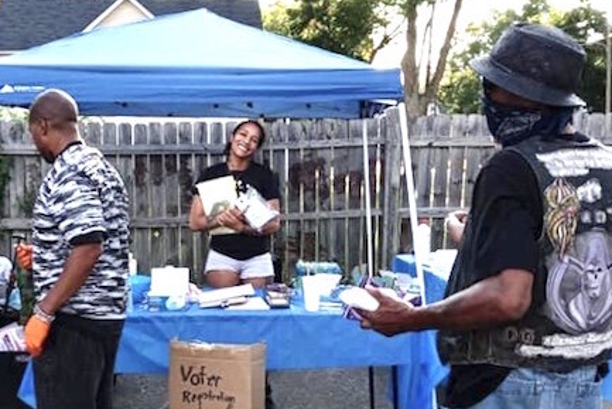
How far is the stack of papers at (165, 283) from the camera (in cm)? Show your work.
Opposite edges: (150, 282), (189, 282)
Physical size ≈ 20.2 cm
Size in the image = 189 - 150 = 39 px
Focal length ≈ 850 px
Depth = focal length × physical size / size in the image = 850 × 20.2 / 39 = 440.3 cm
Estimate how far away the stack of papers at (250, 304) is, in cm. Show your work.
Opposite edges: (225, 309), (269, 308)
Physical size ≈ 22.5 cm
Size in the image = √((269 - 225)² + (309 - 308)²) = 44 px
Depth = focal length × physical size / size in the image = 850 × 22.5 / 44 = 434.7 cm
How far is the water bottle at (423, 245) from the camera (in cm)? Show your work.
Opposite edges: (422, 222), (422, 264)
Physical size ≈ 26.4 cm
Size in the image = 264 - 222 = 42 px
Depth = focal length × physical size / size in the image = 850 × 26.4 / 42 = 534.3 cm
